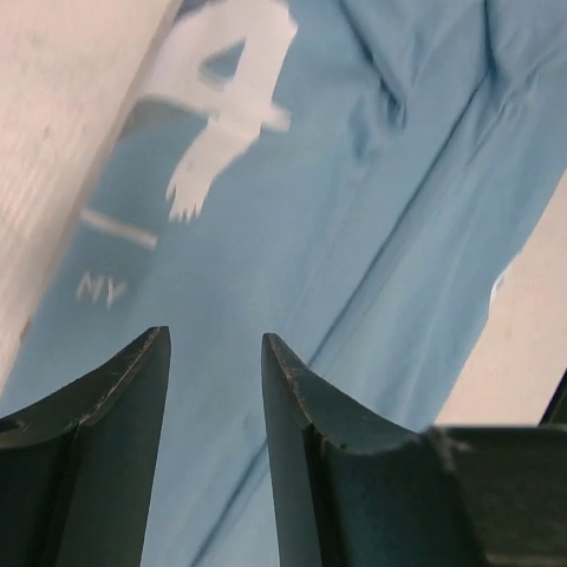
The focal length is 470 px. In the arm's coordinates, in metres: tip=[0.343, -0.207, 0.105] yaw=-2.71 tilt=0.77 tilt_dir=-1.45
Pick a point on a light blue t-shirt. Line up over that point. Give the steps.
Light blue t-shirt: pixel (327, 177)
Where the gripper would land: (170, 295)
Error right in the picture ≈ 0.085 m
Error up in the picture ≈ 0.060 m
Picture right, in the arm's axes = (cos(yaw), sin(yaw)) = (cos(-2.71), sin(-2.71)) = (-0.908, -0.418)
Picture up, in the arm's axes = (-sin(yaw), cos(yaw)) = (0.418, -0.908)
Move = error right · picture right + error up · picture up = 0.085 · (-0.908, -0.418) + 0.060 · (0.418, -0.908) = (-0.052, -0.090) m
New position = tip + move = (0.343, -0.207) + (-0.052, -0.090) = (0.291, -0.297) m
Length of the move = √((-0.052)² + (-0.090)²) = 0.104 m
Already lined up (within 0.02 m)? 0.104 ≥ 0.02, so no
